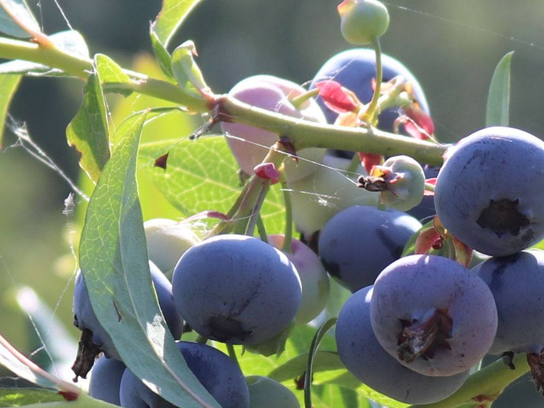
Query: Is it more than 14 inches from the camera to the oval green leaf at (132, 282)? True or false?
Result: False
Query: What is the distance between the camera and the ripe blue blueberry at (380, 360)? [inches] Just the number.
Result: 6.0
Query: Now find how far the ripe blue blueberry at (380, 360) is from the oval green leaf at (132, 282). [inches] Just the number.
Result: 1.2
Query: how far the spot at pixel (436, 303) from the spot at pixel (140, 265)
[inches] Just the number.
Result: 1.3
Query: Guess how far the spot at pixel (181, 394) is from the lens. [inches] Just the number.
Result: 5.8
